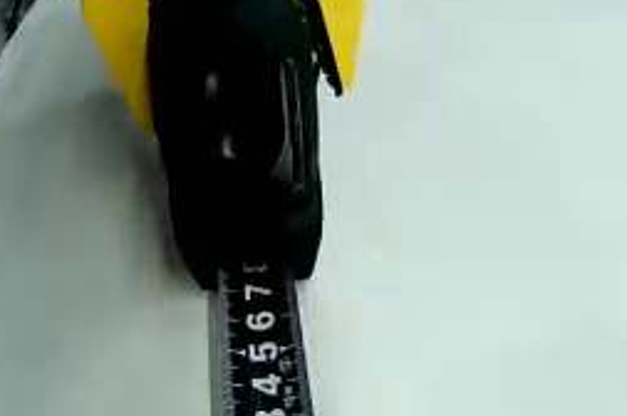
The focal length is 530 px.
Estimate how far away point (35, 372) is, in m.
0.15
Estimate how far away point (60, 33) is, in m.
0.30
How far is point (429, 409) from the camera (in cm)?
13.8
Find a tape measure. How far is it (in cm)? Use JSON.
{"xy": [268, 412], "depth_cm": 12.9}
